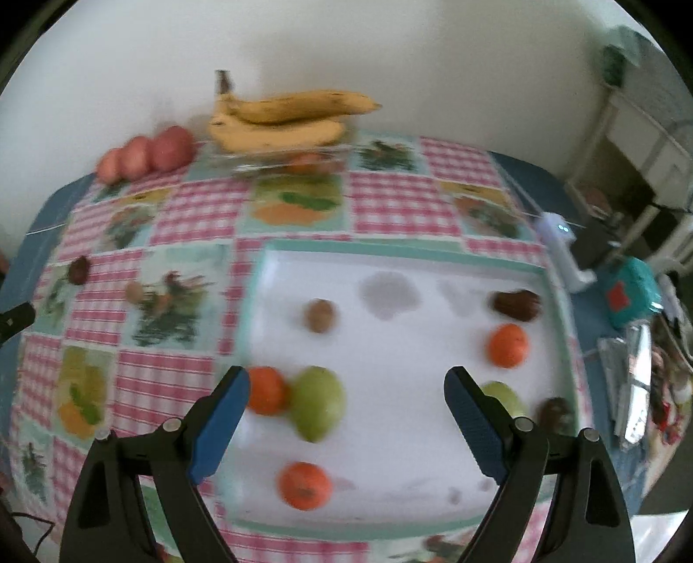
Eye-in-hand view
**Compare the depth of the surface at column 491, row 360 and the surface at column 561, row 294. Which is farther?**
The surface at column 561, row 294

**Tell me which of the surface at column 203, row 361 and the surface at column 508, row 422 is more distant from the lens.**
The surface at column 203, row 361

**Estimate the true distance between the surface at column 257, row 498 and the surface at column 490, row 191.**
~45.6 centimetres

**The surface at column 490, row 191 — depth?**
~34.5 centimetres

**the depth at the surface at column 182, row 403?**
~17.8 centimetres

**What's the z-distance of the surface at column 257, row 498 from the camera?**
~14.3 centimetres

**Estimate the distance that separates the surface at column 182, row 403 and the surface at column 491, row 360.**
~26.7 centimetres

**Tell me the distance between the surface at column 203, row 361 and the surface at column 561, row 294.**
~39.0 centimetres

